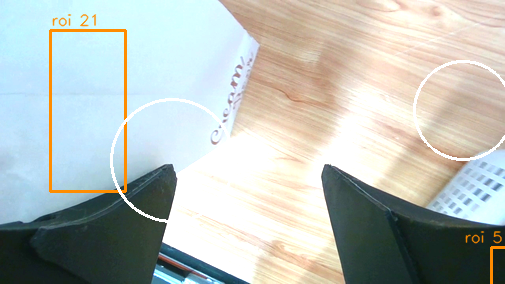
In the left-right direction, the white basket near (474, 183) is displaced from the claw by 188 mm to the right.
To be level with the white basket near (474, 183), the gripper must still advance 24 mm.
